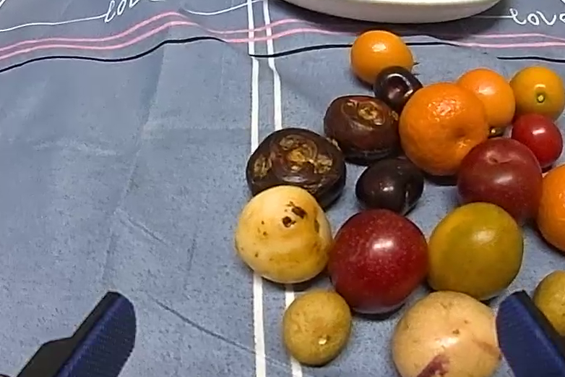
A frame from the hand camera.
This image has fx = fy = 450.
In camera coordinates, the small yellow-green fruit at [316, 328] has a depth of fifteen centimetres.
